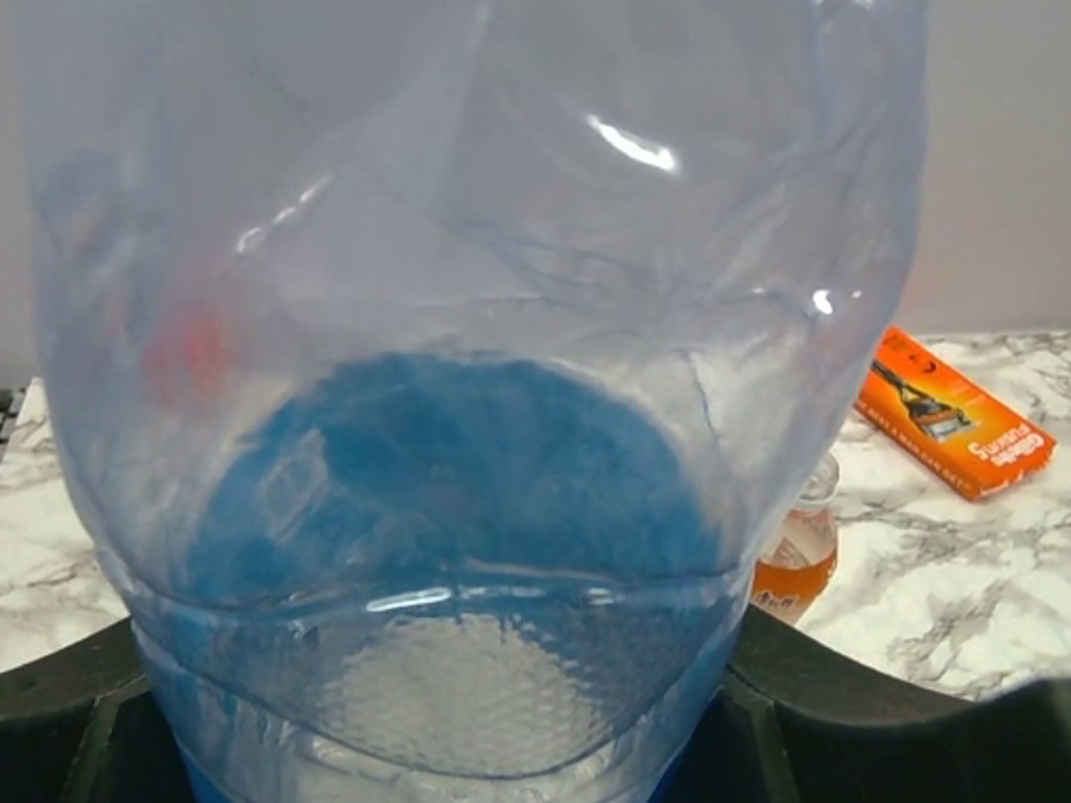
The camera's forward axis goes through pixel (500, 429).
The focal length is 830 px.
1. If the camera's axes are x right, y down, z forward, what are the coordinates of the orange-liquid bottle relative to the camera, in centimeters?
(14.1, 6.3, 39.1)
